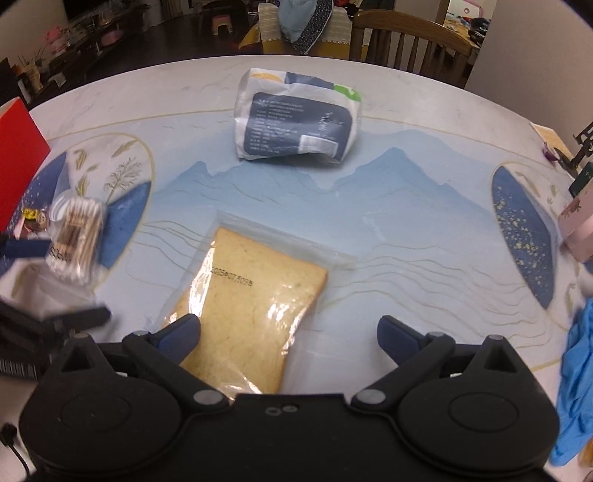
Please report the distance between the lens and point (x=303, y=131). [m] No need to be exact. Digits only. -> 0.22
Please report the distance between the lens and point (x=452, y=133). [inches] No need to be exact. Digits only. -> 11
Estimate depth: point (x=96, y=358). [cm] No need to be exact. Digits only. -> 6
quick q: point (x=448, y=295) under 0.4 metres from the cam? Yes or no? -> Yes.
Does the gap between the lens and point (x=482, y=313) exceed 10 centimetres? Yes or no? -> Yes.
